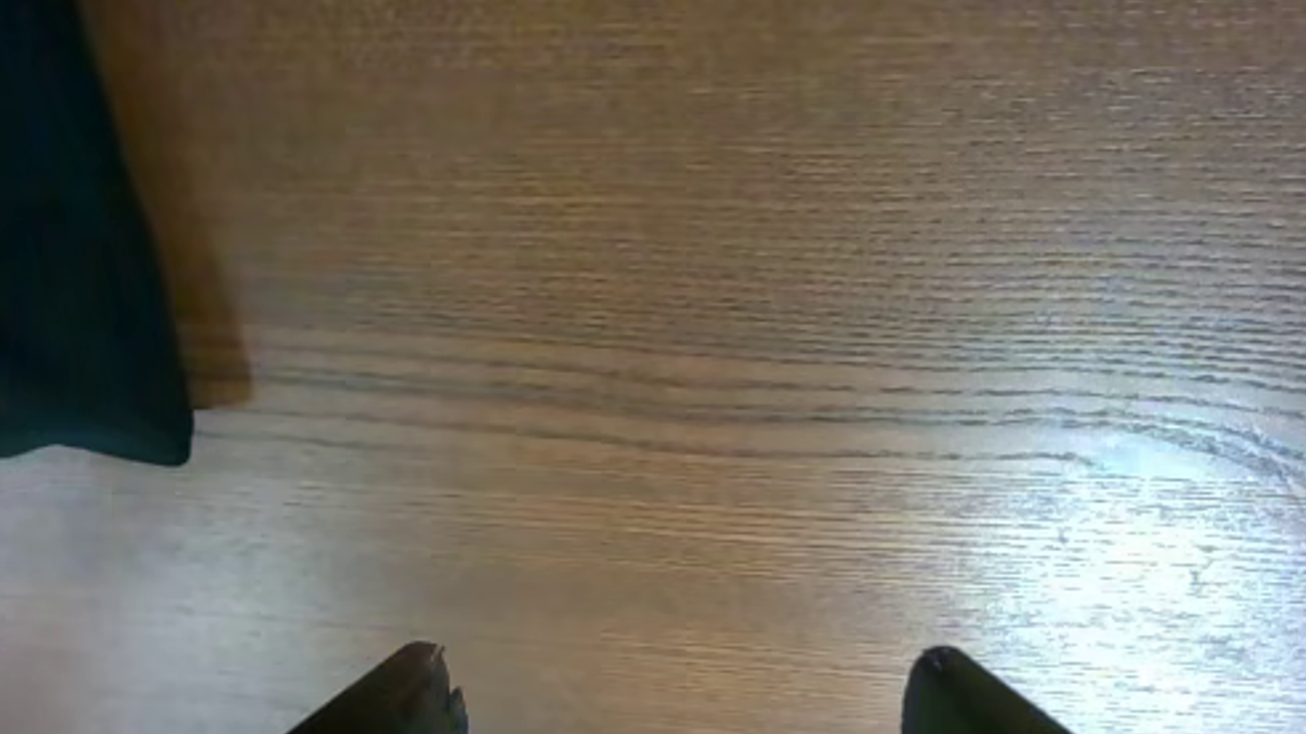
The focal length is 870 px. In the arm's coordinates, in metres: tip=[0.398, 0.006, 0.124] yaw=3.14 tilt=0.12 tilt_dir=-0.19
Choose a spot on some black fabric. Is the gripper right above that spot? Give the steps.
Black fabric: pixel (3, 323)
Spot straight below the gripper: (742, 304)
Error right in the image ≈ -0.199 m
Error up in the image ≈ -0.009 m
Image right, in the arm's axes = (cos(yaw), sin(yaw)) = (cos(3.14), sin(3.14)) = (-1.000, 0.002)
Image up, in the arm's axes = (-sin(yaw), cos(yaw)) = (-0.002, -1.000)
Move = error right × image right + error up × image up = -0.199 × (-1.000, 0.002) + (-0.009) × (-0.002, -1.000) = (0.199, 0.009) m
Goal = tip + move = (0.398, 0.006) + (0.199, 0.009) = (0.597, 0.015) m
Distance to move = √(0.199² + 0.009²) = 0.199 m
Lined up (within 0.02 m)? 0.199 ≥ 0.02, so no
